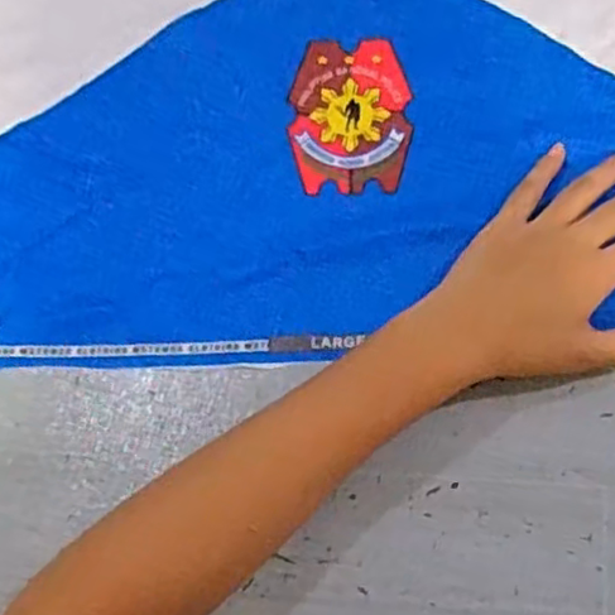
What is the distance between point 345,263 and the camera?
0.424 m

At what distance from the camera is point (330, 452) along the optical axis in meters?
0.343

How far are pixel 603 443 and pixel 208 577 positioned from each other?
8.02 inches

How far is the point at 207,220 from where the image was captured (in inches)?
17.48

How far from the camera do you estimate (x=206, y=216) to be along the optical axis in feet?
1.462

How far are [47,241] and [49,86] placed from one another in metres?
0.103

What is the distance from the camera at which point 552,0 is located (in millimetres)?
467

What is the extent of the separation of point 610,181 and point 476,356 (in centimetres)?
13.0

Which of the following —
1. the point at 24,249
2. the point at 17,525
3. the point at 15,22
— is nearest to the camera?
the point at 17,525

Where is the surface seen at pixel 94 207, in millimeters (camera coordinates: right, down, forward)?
(-116, -53, 452)

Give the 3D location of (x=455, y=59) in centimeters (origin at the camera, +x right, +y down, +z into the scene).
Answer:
(8.6, -14.0, 46.1)

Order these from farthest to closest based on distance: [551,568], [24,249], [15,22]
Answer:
[15,22] > [24,249] > [551,568]

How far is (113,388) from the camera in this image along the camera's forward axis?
413 mm

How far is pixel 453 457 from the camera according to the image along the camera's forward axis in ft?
1.250

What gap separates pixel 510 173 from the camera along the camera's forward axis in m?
0.426

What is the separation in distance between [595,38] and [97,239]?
0.303 m

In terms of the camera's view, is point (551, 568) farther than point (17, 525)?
No

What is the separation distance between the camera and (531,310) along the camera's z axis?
1.220 ft

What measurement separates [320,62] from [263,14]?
0.048m

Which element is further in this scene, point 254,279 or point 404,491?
point 254,279

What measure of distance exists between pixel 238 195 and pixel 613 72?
22.2cm

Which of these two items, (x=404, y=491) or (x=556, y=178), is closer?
(x=404, y=491)

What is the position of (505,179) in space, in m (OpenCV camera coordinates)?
(0.109, -0.068, 0.426)
